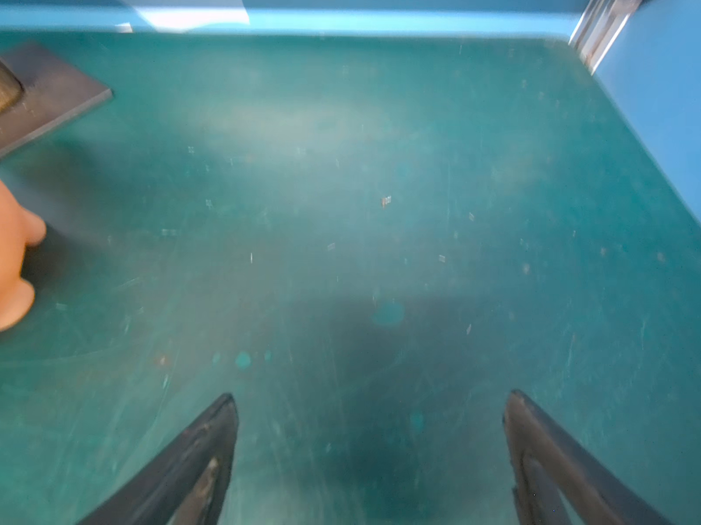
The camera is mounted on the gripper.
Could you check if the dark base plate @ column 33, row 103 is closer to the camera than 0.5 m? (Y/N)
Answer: Y
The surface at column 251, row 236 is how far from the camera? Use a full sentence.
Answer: From the lens, the surface at column 251, row 236 is about 21.0 cm away.
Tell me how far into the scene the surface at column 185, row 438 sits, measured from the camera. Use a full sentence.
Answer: The range from the camera to the surface at column 185, row 438 is 8.3 cm.
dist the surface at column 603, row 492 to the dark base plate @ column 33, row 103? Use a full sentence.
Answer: The distance from the surface at column 603, row 492 to the dark base plate @ column 33, row 103 is 43.6 cm.
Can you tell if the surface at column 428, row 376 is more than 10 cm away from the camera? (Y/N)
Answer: Y
